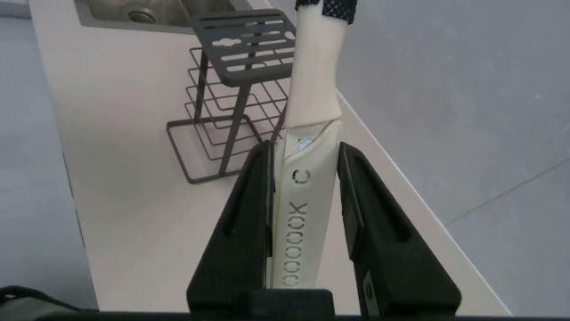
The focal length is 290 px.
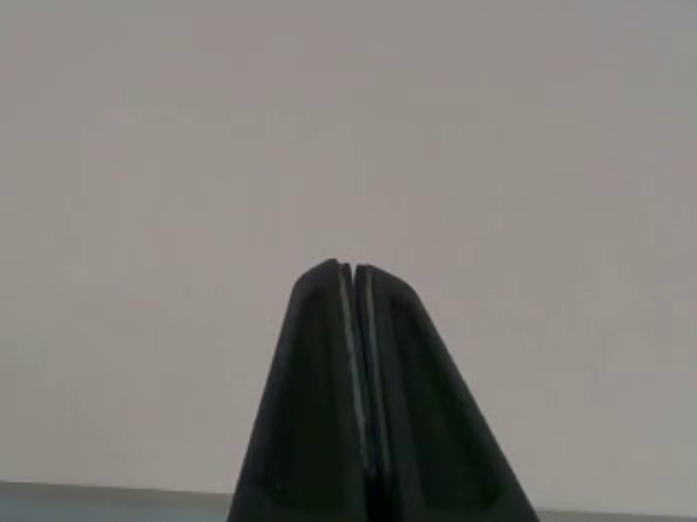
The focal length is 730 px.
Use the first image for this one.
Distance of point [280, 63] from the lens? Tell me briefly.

Roughly 32.8 cm.

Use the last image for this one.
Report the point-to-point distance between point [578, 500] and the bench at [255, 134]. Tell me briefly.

Around 28.6 cm.

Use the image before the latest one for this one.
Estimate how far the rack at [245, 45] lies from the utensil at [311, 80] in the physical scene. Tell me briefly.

~24.6 cm

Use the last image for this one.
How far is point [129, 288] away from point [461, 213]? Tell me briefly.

Estimated: 19.5 cm.

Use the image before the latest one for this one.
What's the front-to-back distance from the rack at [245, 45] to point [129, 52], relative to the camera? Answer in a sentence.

Point [129, 52] is 20.2 cm farther back.

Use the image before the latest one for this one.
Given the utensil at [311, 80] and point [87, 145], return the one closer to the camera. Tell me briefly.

the utensil at [311, 80]

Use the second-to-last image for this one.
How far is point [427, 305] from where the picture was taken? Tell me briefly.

About 6.2 cm from the camera.

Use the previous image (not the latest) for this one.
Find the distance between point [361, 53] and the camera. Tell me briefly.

About 64.7 cm from the camera.

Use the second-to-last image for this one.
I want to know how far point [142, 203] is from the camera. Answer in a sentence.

Point [142, 203] sits about 37.8 cm away.

